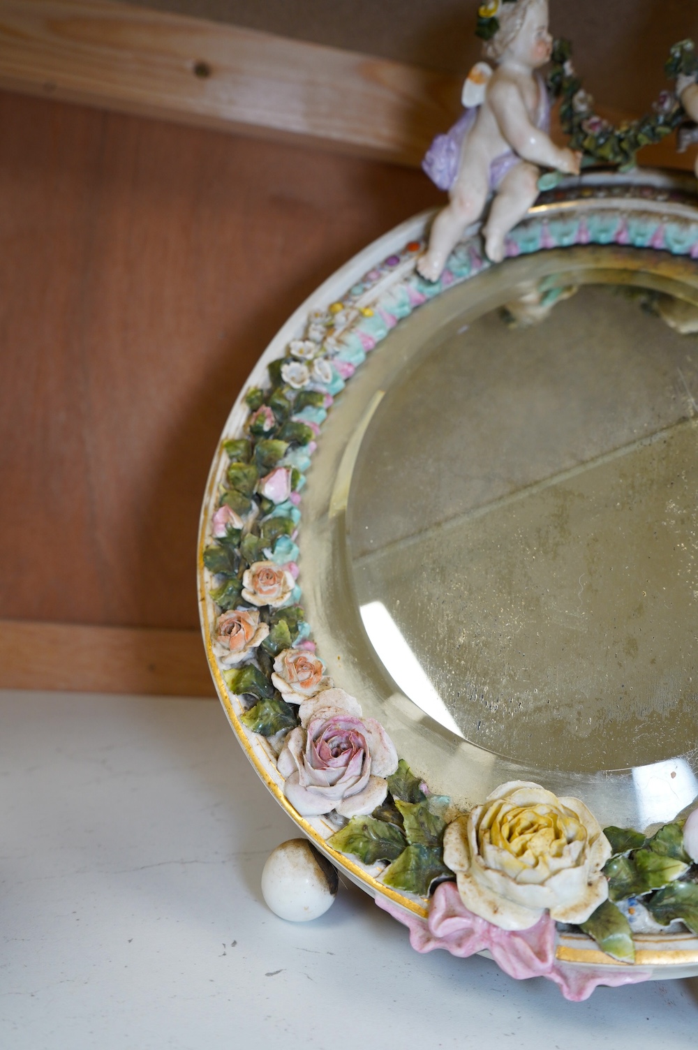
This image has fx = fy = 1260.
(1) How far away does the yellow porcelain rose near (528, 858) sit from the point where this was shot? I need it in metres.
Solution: 0.404 metres
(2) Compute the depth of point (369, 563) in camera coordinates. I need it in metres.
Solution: 0.500 metres
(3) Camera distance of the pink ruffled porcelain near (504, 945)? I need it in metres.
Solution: 0.410 metres
